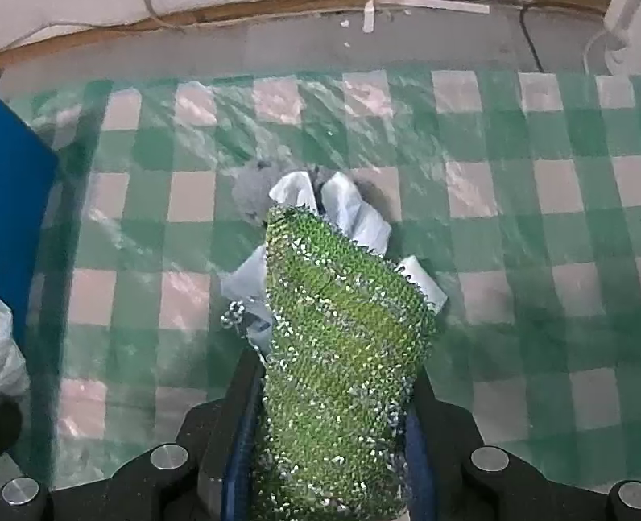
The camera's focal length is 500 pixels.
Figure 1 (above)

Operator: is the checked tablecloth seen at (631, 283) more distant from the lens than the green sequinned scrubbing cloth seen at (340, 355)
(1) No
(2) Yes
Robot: 2
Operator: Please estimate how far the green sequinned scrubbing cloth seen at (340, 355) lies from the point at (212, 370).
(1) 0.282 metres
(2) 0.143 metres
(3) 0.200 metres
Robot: 3
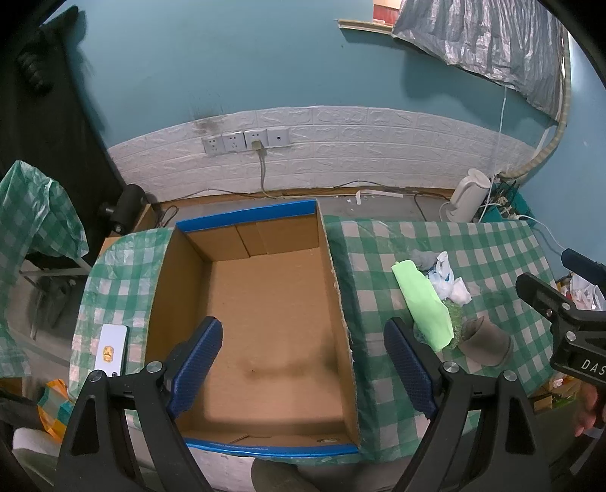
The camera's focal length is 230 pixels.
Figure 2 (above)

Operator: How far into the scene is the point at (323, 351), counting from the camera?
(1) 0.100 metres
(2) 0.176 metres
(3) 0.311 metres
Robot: 3
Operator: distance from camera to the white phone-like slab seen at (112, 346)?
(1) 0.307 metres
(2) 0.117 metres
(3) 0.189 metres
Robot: 1
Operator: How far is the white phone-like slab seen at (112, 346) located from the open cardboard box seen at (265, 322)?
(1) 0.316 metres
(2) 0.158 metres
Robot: 1
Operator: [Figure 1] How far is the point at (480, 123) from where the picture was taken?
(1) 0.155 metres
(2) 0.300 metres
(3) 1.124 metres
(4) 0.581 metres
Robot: 2
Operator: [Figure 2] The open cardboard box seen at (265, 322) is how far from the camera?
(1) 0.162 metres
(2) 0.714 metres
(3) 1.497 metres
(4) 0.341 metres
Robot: 4
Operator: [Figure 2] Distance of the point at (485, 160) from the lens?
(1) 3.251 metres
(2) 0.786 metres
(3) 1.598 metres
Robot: 2
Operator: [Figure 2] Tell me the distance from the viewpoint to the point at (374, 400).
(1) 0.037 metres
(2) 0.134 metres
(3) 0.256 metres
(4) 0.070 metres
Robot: 3
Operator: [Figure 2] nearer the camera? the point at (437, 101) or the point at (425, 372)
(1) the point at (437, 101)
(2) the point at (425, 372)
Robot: 2
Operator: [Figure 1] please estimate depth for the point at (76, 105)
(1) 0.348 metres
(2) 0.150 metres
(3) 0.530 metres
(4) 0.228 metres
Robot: 1
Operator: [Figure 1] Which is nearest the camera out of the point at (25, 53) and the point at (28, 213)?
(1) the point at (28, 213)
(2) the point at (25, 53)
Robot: 1
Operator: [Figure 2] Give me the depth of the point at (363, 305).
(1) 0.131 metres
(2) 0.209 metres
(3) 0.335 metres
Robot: 3
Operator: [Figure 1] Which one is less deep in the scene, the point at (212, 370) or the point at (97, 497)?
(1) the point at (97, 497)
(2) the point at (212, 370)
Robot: 1
